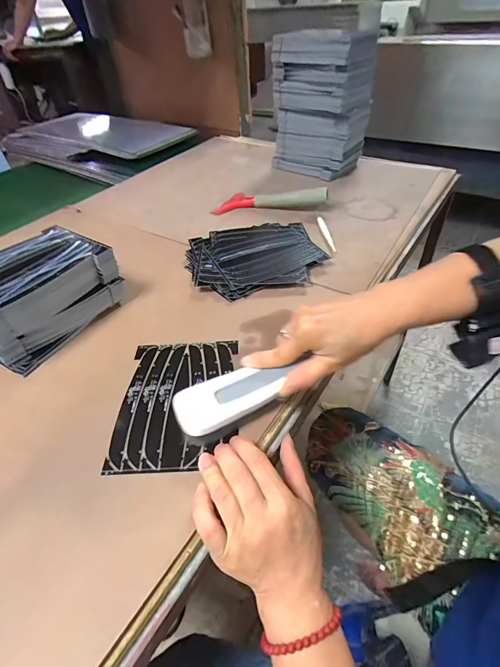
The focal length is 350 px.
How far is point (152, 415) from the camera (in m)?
0.36
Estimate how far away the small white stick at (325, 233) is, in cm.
59.2
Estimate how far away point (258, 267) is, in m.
0.54
